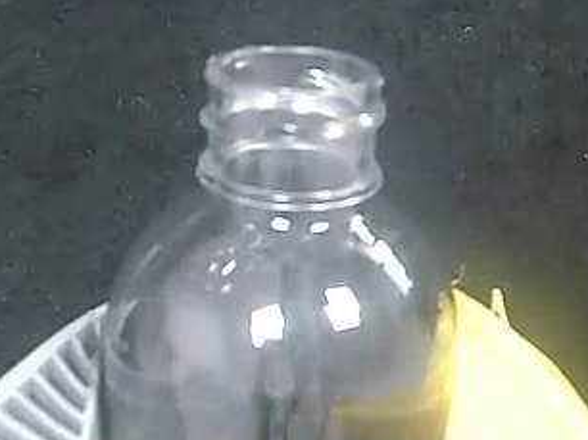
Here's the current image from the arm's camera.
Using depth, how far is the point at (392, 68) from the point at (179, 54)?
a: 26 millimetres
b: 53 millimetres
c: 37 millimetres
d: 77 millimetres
b: 53 millimetres
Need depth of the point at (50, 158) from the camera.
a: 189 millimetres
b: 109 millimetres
a: 189 millimetres
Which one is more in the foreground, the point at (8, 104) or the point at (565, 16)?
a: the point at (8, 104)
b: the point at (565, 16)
a: the point at (8, 104)
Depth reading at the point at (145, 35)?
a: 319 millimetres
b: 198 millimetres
b: 198 millimetres
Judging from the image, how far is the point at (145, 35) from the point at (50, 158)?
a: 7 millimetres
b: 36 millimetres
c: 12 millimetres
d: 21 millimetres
b: 36 millimetres
